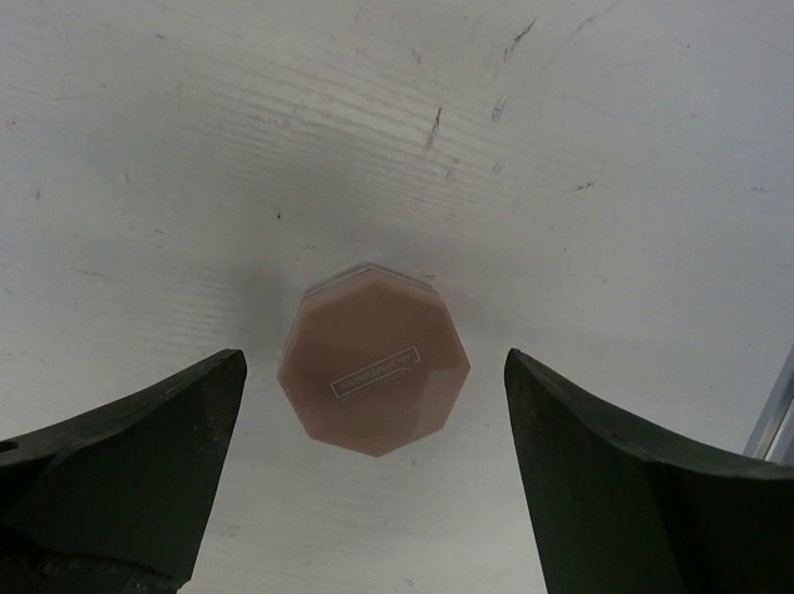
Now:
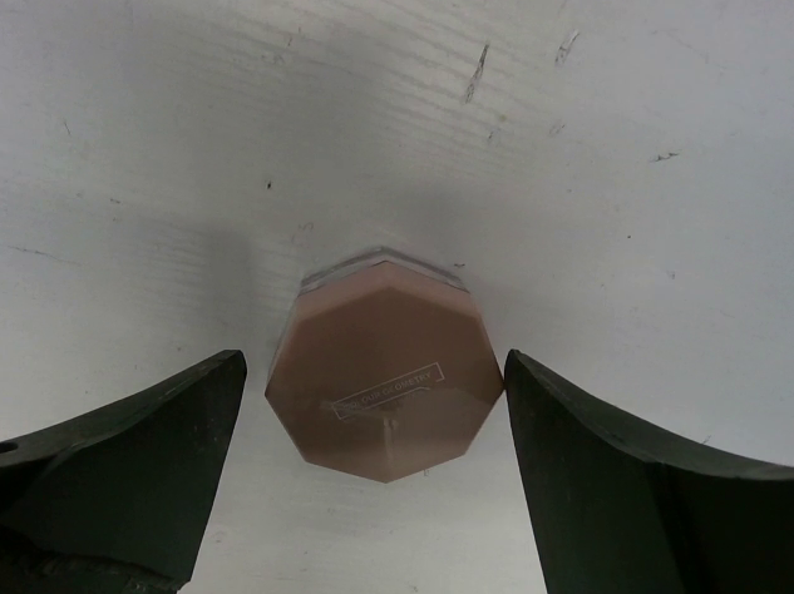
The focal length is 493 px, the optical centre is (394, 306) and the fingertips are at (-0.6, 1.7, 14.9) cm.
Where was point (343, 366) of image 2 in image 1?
[339, 350]
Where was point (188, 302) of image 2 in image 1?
[213, 312]
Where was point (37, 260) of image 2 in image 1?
[94, 280]
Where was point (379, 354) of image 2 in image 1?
[368, 339]
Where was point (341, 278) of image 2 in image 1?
[336, 284]
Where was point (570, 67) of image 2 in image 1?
[503, 122]
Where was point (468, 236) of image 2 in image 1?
[436, 252]
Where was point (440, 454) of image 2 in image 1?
[422, 428]
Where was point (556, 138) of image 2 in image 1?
[498, 174]
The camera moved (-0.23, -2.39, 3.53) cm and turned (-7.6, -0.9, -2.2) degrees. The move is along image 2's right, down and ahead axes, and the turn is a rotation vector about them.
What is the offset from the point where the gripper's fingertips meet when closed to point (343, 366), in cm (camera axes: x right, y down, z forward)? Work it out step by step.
In image 1: (339, 350)
Lens distortion: small
With the camera's turn undone = (339, 350) rotated by (7.6, 0.9, 2.2) degrees = (347, 282)
Parallax in y = 282 - 366 = -84 px
Pixels from centre = 282 - 306 = -24 px
Depth = (focal length · move down - pixels from centre · move ahead) / parallax = (493 · (-2.39) - (-24) · 3.53) / (-84) = (-1178.27 - (-84.72)) / (-84) = -1093.55 / (-84) = 13.0 cm
Right of the camera = (x - centre x) · depth / focal length = (343 - 394) · 13.0 / 493 = -1.3 cm
Down from the camera = (y - centre y) · depth / focal length = (366 - 306) · 13.0 / 493 = 1.6 cm
Offset = (right, down, depth) - fingertips = (-1.3, 1.6, 13.0) - (-0.6, 1.7, 14.9) = (-0.7, -0.1, -1.9) cm
Between the fingers? maybe
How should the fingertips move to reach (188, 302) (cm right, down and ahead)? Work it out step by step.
In image 1: (213, 312)
Lens distortion: small
With the camera's turn undone = (213, 312) rotated by (7.6, 0.9, 2.2) degrees = (221, 240)
Parallax in y = 240 - 302 = -62 px
Pixels from centre = 240 - 306 = -66 px
Depth = (focal length · move down - pixels from centre · move ahead) / parallax = (493 · (-2.39) - (-66) · 3.53) / (-62) = (-1178.27 - (-232.98)) / (-62) = -945.29 / (-62) = 15.2 cm
Right of the camera = (x - centre x) · depth / focal length = (188 - 394) · 15.2 / 493 = -6.4 cm
Down from the camera = (y - centre y) · depth / focal length = (302 - 306) · 15.2 / 493 = -0.1 cm
Offset = (right, down, depth) - fingertips = (-6.4, -0.1, 15.2) - (-0.6, 1.7, 14.9) = (-5.8, -1.8, 0.3) cm
Between the fingers? no
